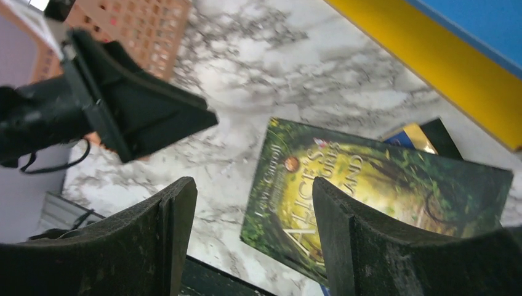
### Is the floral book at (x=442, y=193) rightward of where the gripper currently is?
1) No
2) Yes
2

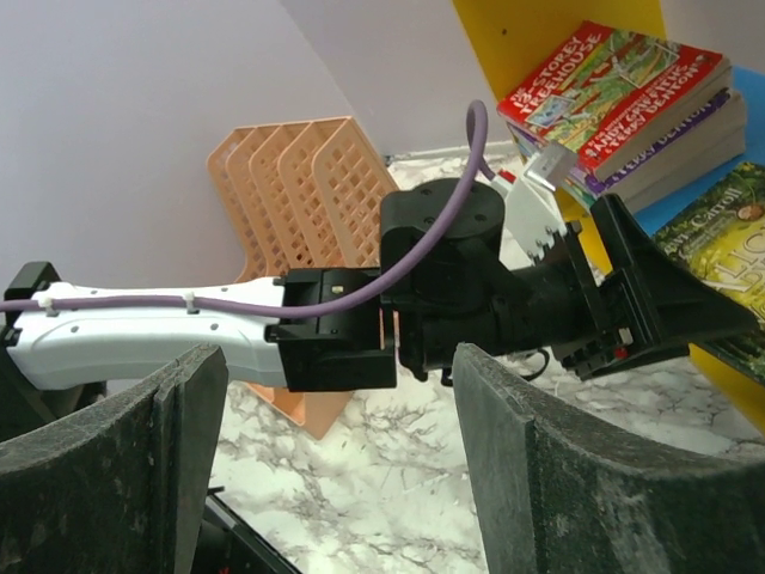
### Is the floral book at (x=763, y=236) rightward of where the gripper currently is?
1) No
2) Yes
2

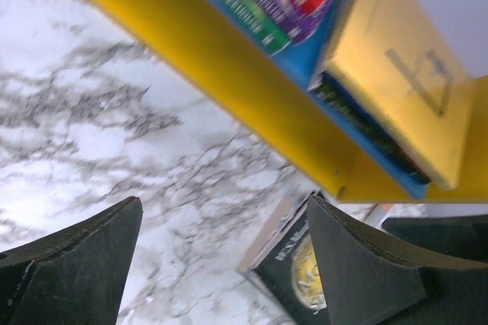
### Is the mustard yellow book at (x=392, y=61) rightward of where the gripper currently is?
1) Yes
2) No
1

